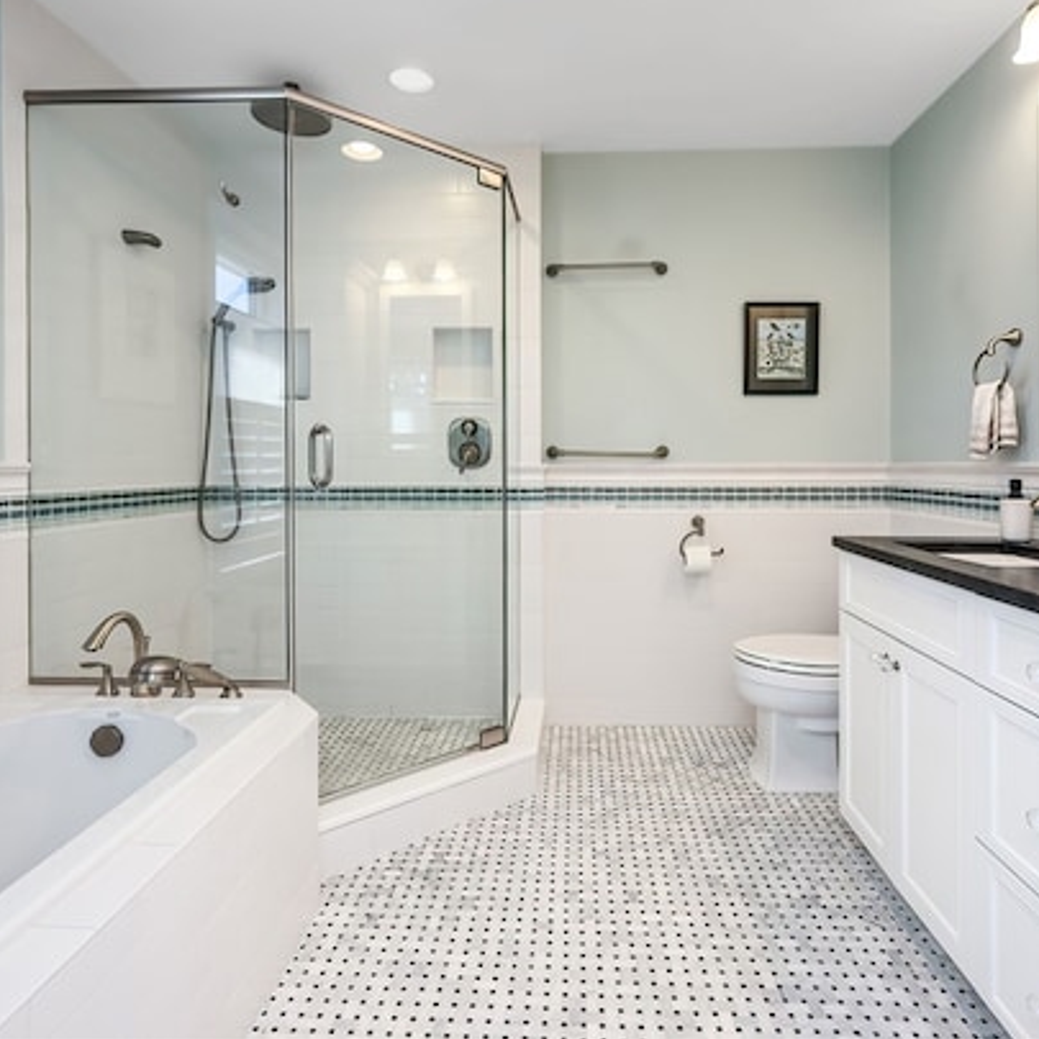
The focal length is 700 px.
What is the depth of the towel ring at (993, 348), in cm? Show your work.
Opposite edges: (970, 376), (1023, 330)
Real size ≈ 20.6 cm
Size in pixels = √((1023 − 970)² + (376 − 330)²) = 70 px
Depth = focal length × real size ÷ size in pixels = 700 × 20.6 ÷ 70 = 206.0 cm
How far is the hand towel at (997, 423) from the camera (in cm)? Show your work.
Opposite edges: (993, 380), (993, 455)
Real size ≈ 21.4 cm
Size in pixels = 455 − 380 = 75 px
Depth = focal length × real size ÷ size in pixels = 700 × 21.4 ÷ 75 = 199.7 cm
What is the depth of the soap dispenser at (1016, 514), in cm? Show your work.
Opposite edges: (1015, 477), (1015, 542)
Real size ≈ 17.0 cm
Size in pixels = 542 − 477 = 65 px
Depth = focal length × real size ÷ size in pixels = 700 × 17.0 ÷ 65 = 183.1 cm
